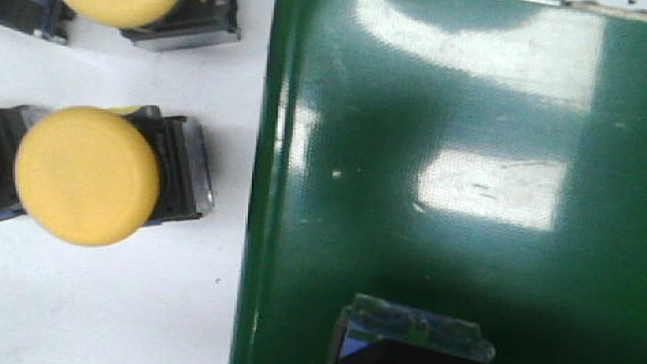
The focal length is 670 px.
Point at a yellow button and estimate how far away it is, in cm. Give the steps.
Pixel: (86, 168)
Edge pixels: (15, 176), (158, 176)
Apparent span = 158 - 15 = 143 px
Physical span ~ 3.8 cm
Distance = focal length * physical span / apparent span = 670 * 3.8 / 143 = 17.8 cm
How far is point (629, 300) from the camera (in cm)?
19.8
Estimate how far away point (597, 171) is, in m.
0.191
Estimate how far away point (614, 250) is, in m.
0.195
